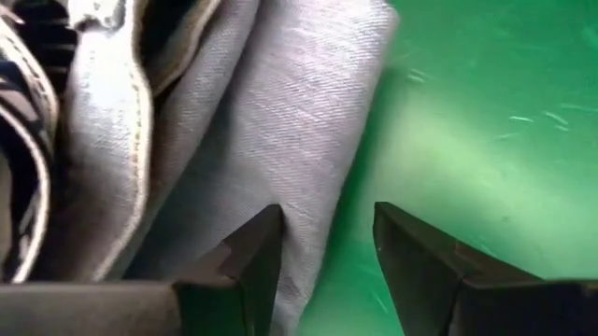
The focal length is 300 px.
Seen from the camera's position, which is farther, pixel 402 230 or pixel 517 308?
pixel 402 230

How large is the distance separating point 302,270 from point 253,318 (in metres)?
0.033

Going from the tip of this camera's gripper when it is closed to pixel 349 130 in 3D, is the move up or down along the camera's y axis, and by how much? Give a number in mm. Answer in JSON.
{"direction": "up", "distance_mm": 31}

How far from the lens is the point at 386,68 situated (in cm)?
11.3

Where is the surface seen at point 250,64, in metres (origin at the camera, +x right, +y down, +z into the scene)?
(-0.017, -0.037, 0.106)

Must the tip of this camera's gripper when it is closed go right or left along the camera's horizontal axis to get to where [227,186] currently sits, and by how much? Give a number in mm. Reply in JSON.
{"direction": "left", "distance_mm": 36}

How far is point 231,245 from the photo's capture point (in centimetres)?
7.1

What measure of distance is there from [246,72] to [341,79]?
0.034m

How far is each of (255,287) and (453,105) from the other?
8.6cm

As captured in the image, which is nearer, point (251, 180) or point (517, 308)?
point (517, 308)

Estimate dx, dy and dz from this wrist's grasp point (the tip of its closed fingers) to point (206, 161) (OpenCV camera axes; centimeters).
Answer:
(-4.4, -2.1, 0.1)

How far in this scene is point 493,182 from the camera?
0.095m

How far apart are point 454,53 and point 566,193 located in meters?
0.056

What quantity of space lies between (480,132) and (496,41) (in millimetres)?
31

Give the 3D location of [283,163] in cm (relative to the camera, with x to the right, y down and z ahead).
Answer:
(-0.5, -0.2, 10.3)

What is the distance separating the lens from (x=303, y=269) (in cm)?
10.3

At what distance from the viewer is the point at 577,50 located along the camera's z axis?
9.1 centimetres

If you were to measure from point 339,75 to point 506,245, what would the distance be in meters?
0.074

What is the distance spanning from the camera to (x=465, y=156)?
0.099 meters

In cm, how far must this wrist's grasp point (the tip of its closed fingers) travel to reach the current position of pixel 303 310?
3.5

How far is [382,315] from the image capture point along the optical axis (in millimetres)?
102

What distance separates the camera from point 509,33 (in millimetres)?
99

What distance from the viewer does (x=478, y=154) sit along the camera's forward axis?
97mm

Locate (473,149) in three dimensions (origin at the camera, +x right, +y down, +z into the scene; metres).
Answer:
(0.057, -0.006, 0.098)
